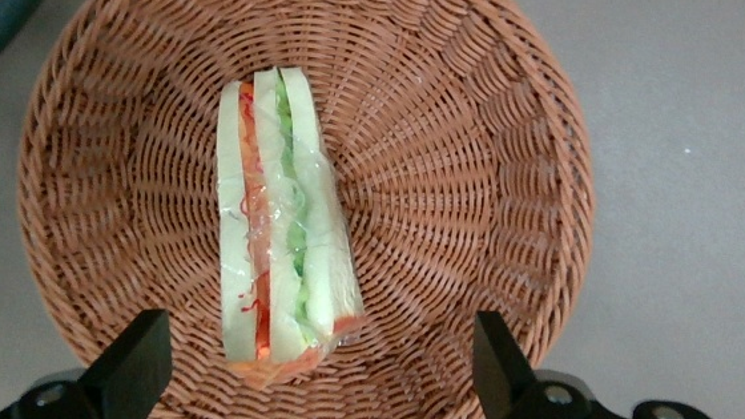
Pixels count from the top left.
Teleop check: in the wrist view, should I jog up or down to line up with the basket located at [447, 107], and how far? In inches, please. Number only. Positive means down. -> -2.2
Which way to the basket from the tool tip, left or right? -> right
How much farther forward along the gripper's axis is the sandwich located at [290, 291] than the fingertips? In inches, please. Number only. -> 1.5
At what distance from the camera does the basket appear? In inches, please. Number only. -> 11.4
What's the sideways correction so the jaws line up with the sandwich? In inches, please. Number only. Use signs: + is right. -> -0.6
